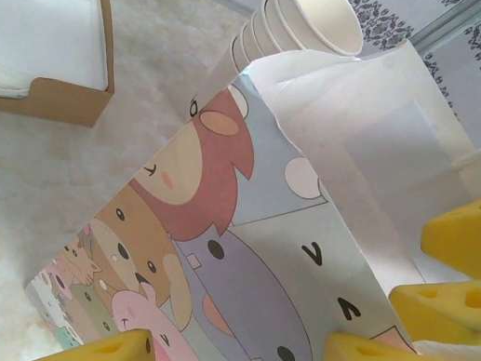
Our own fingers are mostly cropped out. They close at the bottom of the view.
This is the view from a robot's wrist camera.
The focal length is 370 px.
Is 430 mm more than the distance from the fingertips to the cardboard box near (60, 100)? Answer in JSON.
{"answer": true}
